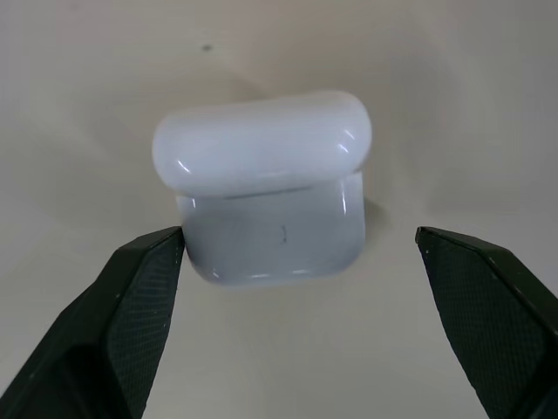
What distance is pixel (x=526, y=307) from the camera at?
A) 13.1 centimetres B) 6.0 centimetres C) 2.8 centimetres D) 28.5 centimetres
B

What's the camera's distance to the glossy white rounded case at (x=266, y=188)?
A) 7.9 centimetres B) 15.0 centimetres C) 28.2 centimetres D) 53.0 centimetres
A

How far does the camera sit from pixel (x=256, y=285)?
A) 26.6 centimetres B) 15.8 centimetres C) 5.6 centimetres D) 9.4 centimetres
D

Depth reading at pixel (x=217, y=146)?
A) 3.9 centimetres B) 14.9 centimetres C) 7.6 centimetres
C

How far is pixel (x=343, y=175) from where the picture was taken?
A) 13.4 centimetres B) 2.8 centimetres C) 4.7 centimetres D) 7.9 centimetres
D

